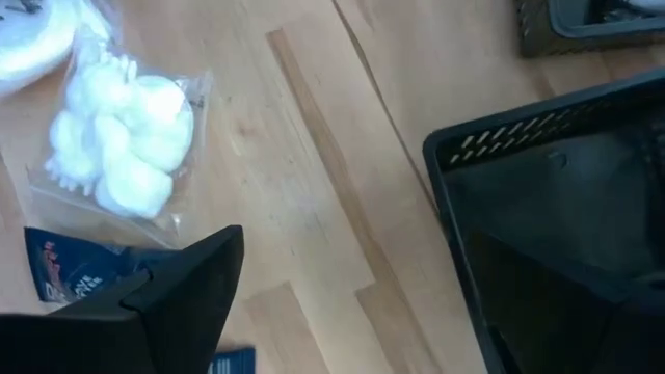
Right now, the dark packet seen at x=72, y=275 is 158mm from the gripper tips.
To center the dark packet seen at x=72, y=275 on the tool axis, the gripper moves 142mm to the left and 48mm down.
